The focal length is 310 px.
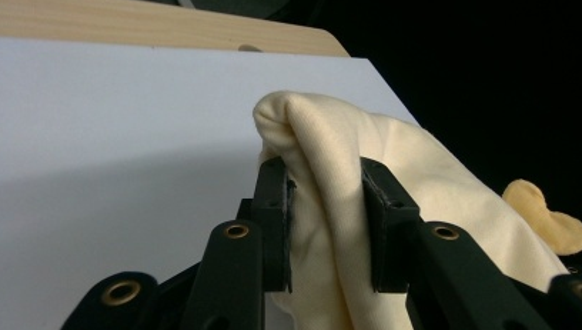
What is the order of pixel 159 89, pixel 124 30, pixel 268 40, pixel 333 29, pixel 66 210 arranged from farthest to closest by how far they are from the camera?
pixel 333 29
pixel 268 40
pixel 124 30
pixel 159 89
pixel 66 210

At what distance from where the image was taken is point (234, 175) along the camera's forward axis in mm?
261

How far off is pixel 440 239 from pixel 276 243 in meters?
0.038

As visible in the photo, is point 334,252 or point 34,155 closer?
point 334,252

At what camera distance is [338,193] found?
87 mm

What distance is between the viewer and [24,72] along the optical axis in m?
0.212

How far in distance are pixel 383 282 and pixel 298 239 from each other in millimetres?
26

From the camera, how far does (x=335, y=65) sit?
0.483m

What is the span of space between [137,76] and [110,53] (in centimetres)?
2.9

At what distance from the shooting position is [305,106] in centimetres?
9.2

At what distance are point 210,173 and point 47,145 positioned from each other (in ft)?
0.346

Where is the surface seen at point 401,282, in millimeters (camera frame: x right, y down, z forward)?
(29, 30, 80)

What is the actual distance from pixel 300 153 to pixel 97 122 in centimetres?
18.9

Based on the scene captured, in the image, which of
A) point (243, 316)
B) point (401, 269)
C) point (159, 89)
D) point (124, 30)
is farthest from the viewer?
point (124, 30)

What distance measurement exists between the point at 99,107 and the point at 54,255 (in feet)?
0.360

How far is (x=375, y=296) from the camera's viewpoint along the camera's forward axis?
82 mm

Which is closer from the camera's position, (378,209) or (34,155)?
(378,209)

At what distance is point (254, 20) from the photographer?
0.468 meters

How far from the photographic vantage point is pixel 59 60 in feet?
0.756

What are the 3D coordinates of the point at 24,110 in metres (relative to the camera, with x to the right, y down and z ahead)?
(-0.170, -0.035, 0.198)

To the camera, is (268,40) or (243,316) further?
(268,40)

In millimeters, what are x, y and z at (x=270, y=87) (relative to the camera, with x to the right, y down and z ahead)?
(-24, -89, 356)

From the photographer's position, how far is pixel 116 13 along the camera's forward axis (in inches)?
12.51
